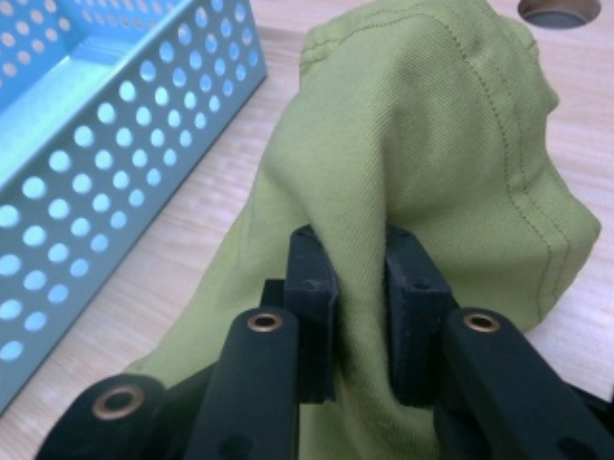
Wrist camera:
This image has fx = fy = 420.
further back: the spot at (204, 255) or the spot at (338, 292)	the spot at (204, 255)
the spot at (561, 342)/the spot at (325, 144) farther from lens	the spot at (561, 342)
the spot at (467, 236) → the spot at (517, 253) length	1.6 centimeters
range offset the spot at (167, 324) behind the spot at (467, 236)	9.0 centimeters
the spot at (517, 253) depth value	11.6 centimeters
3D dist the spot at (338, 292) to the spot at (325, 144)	3.3 centimeters
